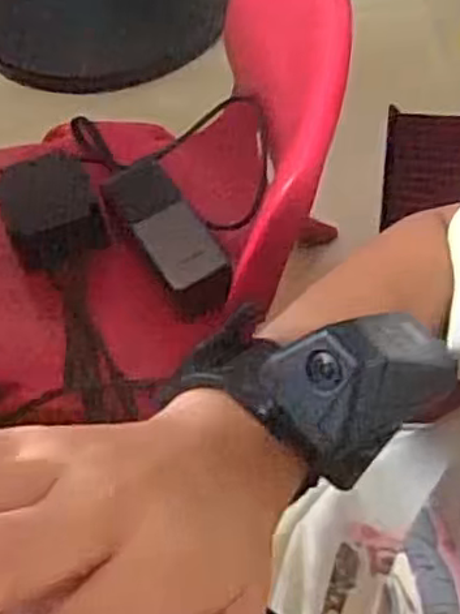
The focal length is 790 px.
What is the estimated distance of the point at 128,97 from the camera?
114.7cm

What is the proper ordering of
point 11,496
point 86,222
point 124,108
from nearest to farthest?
point 11,496 < point 86,222 < point 124,108

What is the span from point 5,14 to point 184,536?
1.19 meters

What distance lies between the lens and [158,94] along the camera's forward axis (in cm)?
114.7

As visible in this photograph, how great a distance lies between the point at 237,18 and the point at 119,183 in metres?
0.17

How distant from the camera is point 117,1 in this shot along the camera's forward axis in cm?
121.6

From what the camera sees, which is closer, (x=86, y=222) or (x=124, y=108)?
(x=86, y=222)

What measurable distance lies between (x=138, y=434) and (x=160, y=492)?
1.21 inches

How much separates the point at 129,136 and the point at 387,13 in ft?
2.25

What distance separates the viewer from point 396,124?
0.73 m

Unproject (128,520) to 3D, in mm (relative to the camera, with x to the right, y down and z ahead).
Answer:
(-22, 47, 179)

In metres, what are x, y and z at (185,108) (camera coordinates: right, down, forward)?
(-0.064, -0.290, 1.145)

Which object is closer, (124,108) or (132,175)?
(132,175)

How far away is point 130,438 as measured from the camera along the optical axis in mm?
219

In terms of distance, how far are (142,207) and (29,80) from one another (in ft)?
1.95

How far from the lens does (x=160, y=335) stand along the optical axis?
0.71 metres

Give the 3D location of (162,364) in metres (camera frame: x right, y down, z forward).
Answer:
(-0.059, 0.050, 0.709)

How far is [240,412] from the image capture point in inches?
9.66

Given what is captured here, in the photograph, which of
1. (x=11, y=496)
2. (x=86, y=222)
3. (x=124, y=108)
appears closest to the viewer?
(x=11, y=496)

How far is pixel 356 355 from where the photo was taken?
20.9 cm

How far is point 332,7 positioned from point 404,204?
0.31 m

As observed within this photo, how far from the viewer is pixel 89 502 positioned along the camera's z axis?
179 millimetres

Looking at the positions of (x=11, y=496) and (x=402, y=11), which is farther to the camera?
(x=402, y=11)
